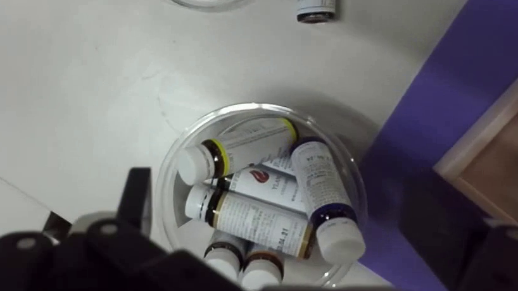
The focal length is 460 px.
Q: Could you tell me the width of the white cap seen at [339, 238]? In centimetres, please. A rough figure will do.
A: 2
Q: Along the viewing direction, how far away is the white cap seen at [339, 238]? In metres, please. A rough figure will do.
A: 0.23
